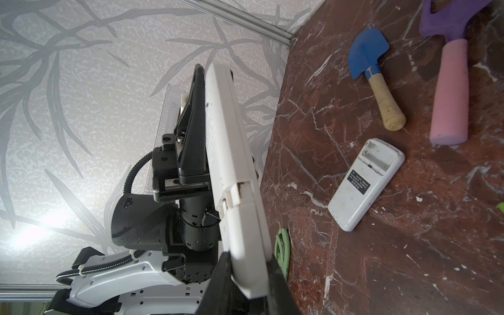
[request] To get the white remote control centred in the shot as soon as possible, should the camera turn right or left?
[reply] Right
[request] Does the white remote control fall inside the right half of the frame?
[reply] Yes
